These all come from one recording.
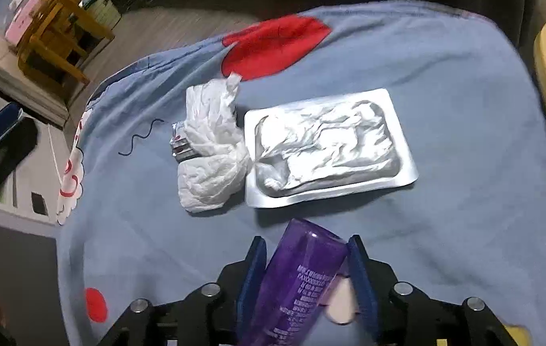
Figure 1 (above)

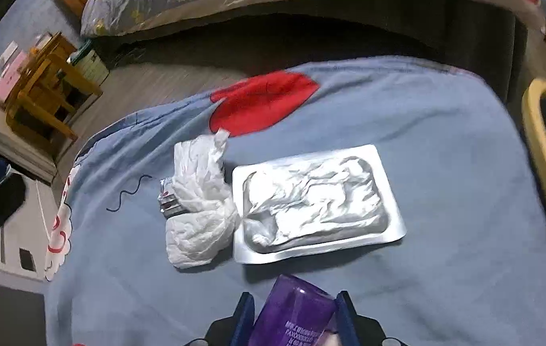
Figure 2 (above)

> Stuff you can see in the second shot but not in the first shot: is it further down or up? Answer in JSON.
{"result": "up"}
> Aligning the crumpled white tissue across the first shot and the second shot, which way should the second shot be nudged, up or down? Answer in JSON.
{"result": "up"}
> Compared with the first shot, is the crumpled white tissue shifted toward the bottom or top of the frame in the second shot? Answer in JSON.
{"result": "bottom"}
